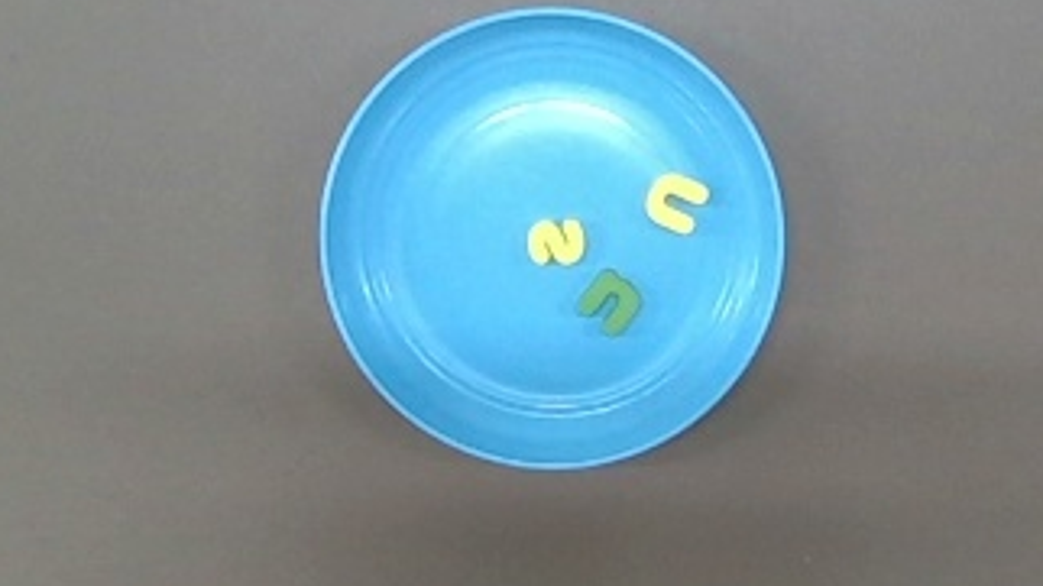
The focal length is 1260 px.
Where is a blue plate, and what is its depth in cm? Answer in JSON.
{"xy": [422, 341], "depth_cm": 55.3}
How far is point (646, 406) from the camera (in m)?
0.549
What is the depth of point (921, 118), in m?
0.547
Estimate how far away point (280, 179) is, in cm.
55.7
